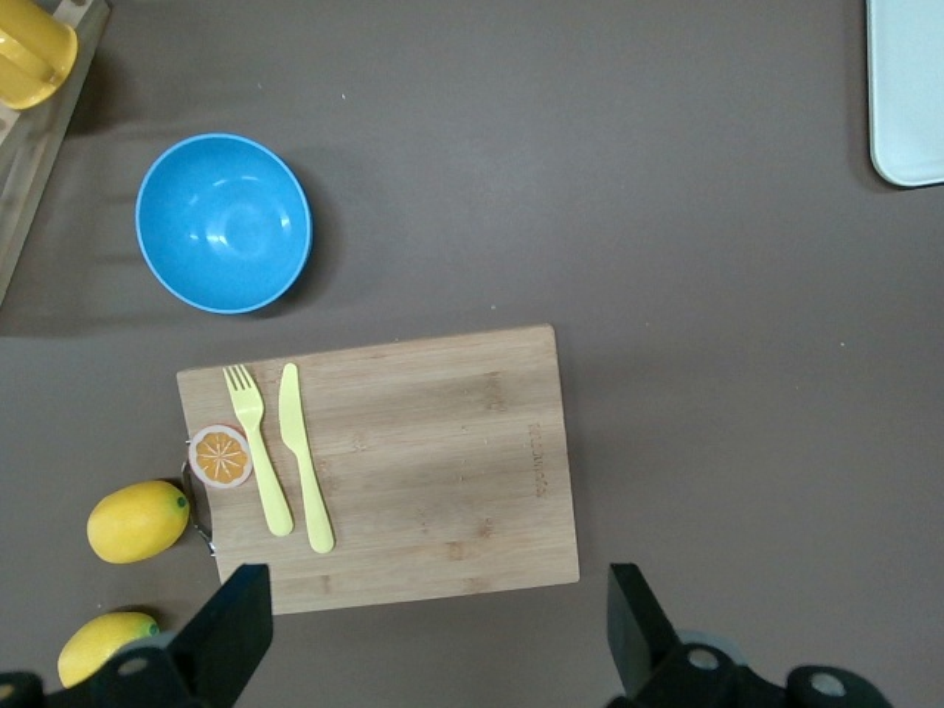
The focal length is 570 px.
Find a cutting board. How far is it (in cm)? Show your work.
Pixel: (437, 438)
Endpoints: (209, 494), (565, 453)
Size in pixels = sqrt((565 - 209)**2 + (494 - 453)**2) = 358 px
Physical size ~ 32.1 cm
Distance from the camera = focal length * physical size / size in pixels = 570 * 32.1 / 358 = 51.1 cm
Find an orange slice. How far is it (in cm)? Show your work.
Pixel: (221, 460)
Endpoints: (220, 425), (220, 487)
Size in pixels = 487 - 425 = 62 px
Physical size ~ 5.6 cm
Distance from the camera = focal length * physical size / size in pixels = 570 * 5.6 / 62 = 51.5 cm
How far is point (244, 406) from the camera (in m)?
0.493
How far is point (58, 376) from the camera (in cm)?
51.0
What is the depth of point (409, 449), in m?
0.504
